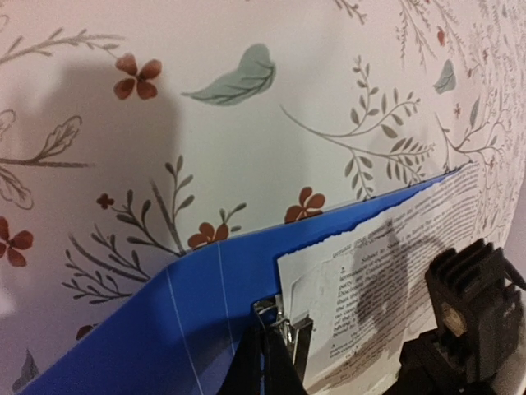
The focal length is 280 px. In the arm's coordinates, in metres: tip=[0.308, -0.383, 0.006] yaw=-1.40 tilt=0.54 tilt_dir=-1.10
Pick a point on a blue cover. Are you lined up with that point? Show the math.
Blue cover: pixel (170, 341)
Going straight down, the gripper lands at: (256, 331)
Error right in the image ≈ -0.032 m
Error up in the image ≈ 0.008 m, after correcting for the viewing angle (in raw pixels, the point is below the landing spot)
Image right, in the arm's axes = (cos(yaw), sin(yaw)) = (cos(-1.40), sin(-1.40)) = (0.170, -0.985)
Image up, in the arm's axes = (-sin(yaw), cos(yaw)) = (0.985, 0.170)
Move = error right × image right + error up × image up = -0.032 × (0.170, -0.985) + 0.008 × (0.985, 0.170) = (0.002, 0.033) m
New position = tip + move = (0.308, -0.383) + (0.002, 0.033) = (0.310, -0.350) m
Length of the move = √(0.002² + 0.033²) = 0.033 m
Lined up (within 0.02 m)? 0.033 ≥ 0.02, so no
